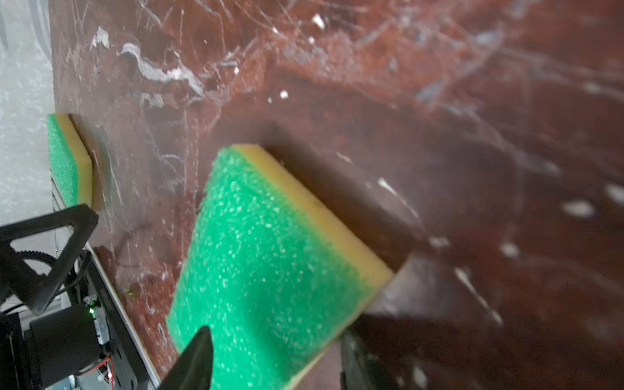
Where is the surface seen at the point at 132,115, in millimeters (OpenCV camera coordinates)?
(-137, -57, 190)

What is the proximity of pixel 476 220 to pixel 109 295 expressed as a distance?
1.154 ft

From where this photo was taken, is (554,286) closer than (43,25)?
Yes

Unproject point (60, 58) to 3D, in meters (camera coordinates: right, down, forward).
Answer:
(-0.322, -0.164, 0.301)

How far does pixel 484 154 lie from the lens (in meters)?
0.07

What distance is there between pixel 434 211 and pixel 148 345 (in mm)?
265

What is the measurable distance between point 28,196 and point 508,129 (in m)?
0.65

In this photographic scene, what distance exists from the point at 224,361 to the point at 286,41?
12.2 cm

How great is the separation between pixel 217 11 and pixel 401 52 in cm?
9.0

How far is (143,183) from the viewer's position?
193mm

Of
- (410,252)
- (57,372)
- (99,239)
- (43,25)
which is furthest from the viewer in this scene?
(43,25)

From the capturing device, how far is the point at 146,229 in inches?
7.91

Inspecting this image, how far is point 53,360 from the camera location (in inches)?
9.13

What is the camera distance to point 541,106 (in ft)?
0.21

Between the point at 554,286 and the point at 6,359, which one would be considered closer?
the point at 554,286

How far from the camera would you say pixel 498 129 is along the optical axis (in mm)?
70

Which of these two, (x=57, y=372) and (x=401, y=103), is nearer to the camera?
(x=401, y=103)

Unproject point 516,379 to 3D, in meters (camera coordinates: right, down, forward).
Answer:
(0.048, 0.041, 0.076)

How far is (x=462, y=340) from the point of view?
0.08 metres

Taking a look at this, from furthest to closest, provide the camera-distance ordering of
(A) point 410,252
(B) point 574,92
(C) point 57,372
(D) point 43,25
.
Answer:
1. (D) point 43,25
2. (C) point 57,372
3. (A) point 410,252
4. (B) point 574,92

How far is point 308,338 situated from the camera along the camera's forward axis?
8.9 cm

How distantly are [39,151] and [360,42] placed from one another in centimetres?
58.4

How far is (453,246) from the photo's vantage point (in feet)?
0.26
